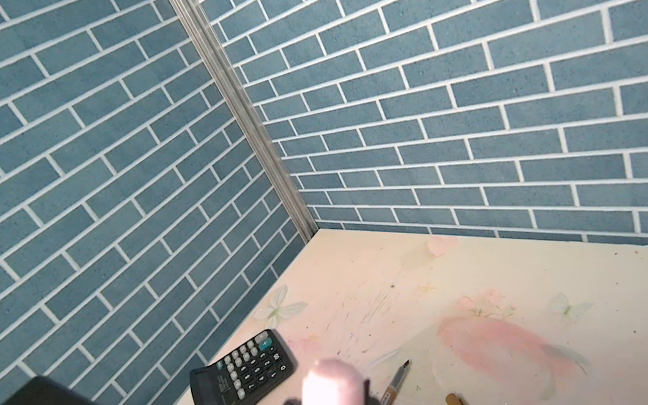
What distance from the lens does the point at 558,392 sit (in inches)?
17.28

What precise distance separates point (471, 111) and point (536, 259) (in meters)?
0.219

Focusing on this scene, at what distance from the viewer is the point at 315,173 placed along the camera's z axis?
85.8 cm

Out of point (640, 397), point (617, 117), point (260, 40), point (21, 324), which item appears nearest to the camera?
point (640, 397)

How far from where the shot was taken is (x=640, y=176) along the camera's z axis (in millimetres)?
488

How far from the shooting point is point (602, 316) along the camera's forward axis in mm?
480

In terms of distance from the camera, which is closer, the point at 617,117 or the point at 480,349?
the point at 617,117

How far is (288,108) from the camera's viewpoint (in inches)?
30.95

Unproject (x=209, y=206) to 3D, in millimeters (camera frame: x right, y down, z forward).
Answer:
(-222, 8, 809)

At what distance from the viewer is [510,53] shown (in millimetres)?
491

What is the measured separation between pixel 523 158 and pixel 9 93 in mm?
727

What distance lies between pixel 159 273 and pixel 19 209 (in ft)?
0.765

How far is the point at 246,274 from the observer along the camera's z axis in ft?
2.857

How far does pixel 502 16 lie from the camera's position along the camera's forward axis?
47.1 centimetres

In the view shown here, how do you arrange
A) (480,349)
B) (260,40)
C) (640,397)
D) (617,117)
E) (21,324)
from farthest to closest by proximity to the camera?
(260,40) → (21,324) → (480,349) → (617,117) → (640,397)

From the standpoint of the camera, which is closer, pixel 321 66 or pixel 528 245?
pixel 528 245

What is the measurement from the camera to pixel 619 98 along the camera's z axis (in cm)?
45.3

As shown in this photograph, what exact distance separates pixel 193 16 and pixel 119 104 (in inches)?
8.42

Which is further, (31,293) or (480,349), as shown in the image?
(31,293)

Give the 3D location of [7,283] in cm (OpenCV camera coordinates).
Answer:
(-44.2, 10.5, 58.2)

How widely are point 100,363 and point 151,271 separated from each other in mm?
152

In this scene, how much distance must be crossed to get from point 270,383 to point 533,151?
483mm

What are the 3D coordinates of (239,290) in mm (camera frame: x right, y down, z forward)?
(-173, 169, 858)
